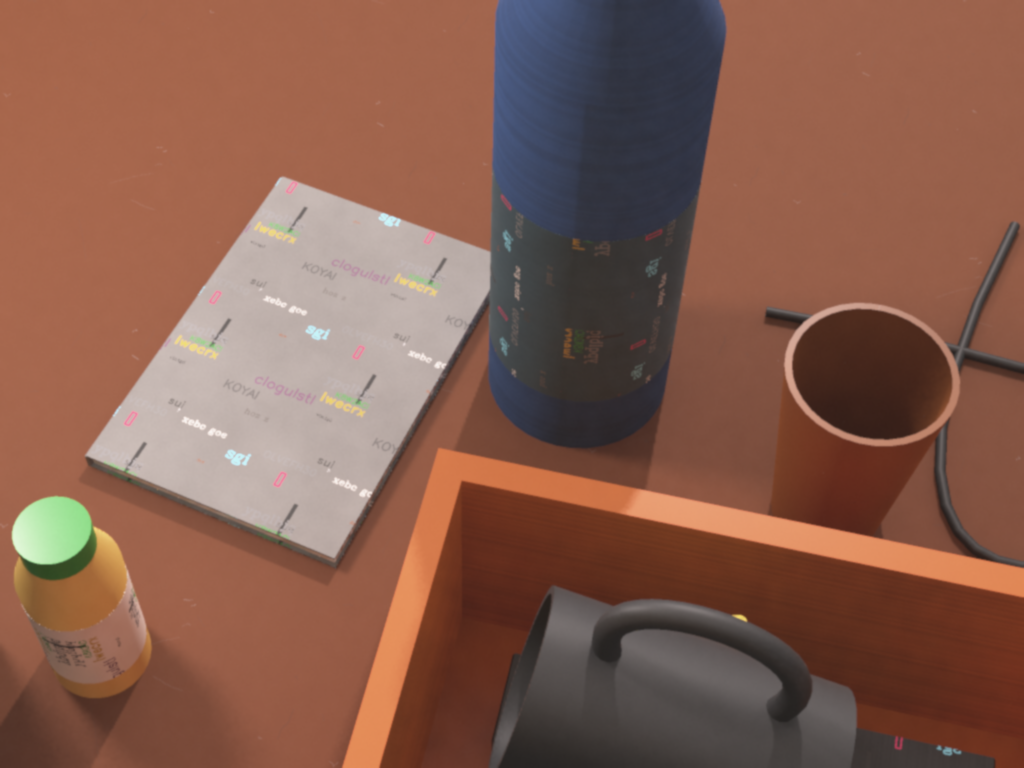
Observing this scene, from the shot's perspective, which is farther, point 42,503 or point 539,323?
point 539,323

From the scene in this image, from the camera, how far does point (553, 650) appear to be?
56.3 cm

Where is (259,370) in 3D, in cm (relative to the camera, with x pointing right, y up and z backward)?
(-12.2, 0.7, -81.5)

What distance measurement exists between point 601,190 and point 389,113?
30.2cm

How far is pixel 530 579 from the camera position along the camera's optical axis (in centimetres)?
70.6

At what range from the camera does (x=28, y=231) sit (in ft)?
2.87

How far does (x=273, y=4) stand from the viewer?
0.97 metres

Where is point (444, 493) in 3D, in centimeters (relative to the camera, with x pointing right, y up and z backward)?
(-2.6, -4.2, -65.0)

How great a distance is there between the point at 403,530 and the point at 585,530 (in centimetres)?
13.9

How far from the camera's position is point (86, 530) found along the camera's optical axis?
650mm

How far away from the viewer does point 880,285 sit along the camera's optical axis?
86.6 centimetres

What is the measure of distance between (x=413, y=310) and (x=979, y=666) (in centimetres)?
32.3

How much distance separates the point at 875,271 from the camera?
2.858 ft

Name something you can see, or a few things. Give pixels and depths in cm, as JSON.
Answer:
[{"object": "book", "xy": [300, 370], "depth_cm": 81.6}, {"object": "mug", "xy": [665, 693], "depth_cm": 56.4}]

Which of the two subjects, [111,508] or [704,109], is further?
[111,508]

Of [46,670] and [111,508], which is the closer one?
[46,670]

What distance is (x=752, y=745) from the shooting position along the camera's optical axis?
1.843ft

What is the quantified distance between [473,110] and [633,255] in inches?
10.62
